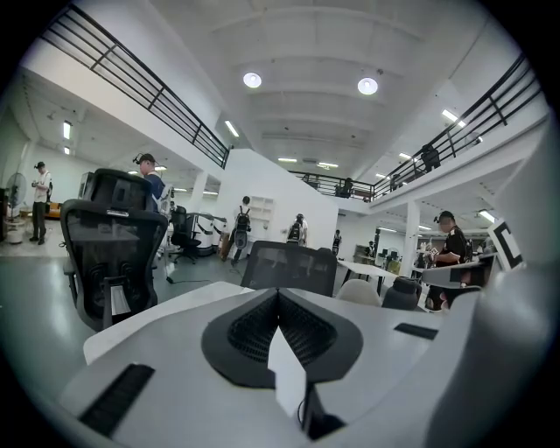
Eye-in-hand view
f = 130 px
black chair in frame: yep
